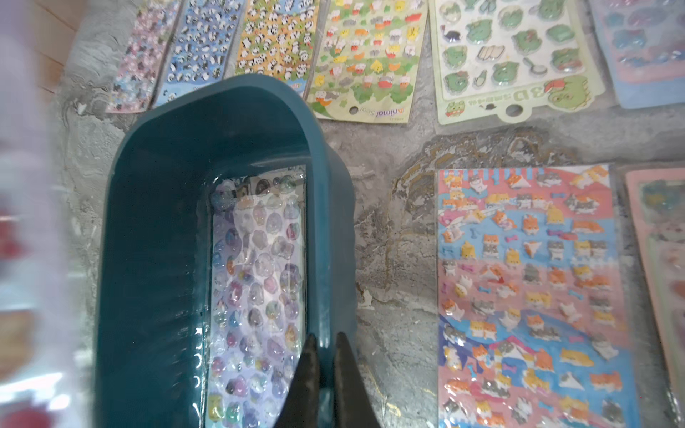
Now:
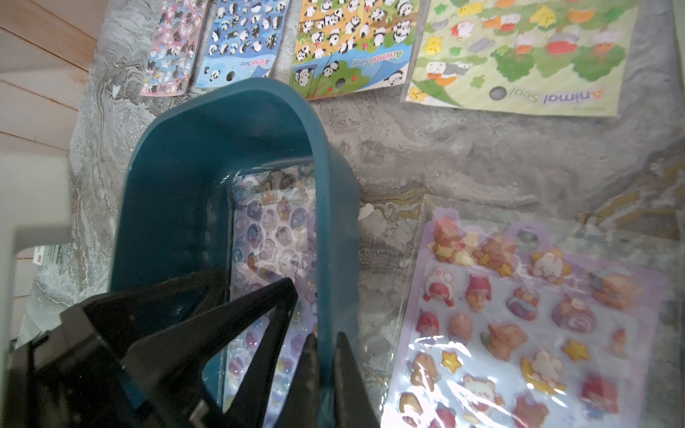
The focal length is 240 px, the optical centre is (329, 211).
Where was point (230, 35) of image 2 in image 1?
[185, 67]
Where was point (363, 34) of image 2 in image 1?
[278, 71]
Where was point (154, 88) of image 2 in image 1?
[119, 106]
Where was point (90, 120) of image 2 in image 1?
[55, 134]
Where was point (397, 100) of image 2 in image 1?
hidden
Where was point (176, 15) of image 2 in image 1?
[140, 49]
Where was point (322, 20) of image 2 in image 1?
[252, 60]
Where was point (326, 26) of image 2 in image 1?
[254, 64]
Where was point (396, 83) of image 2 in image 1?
hidden
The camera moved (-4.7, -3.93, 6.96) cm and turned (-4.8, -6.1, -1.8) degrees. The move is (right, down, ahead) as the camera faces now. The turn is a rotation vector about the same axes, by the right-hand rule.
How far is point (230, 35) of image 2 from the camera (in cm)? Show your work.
In image 1: (185, 67)
Lens distortion: small, but non-square pixels can throw off triangulation
Depth ~ 23.6 cm
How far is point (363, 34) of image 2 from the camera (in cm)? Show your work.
In image 1: (278, 71)
Lens distortion: small, but non-square pixels can throw off triangulation
Depth ~ 17.3 cm
